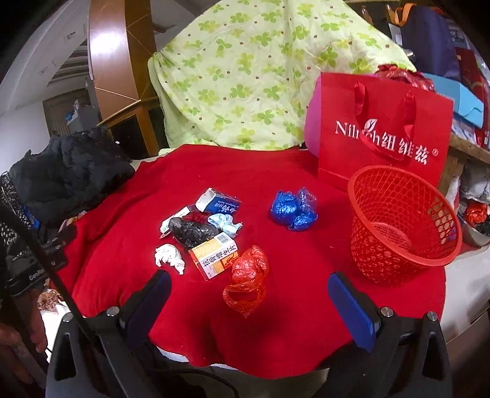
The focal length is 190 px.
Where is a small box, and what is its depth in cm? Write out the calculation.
Pixel: (213, 256)
Edge pixels: (196, 266), (235, 243)
Size in the image = √((235 - 196)² + (266 - 243)²) = 45 px
Real size ≈ 7.9 cm
Depth = focal length · real size / size in the image = 190 · 7.9 / 45 = 33.4 cm
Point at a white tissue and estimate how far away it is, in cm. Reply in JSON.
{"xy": [167, 253], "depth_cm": 35.5}
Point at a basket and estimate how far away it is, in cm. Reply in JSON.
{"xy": [405, 228], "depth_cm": 29.3}
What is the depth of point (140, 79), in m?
0.794
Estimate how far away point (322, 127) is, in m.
0.406
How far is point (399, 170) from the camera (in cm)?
24.8
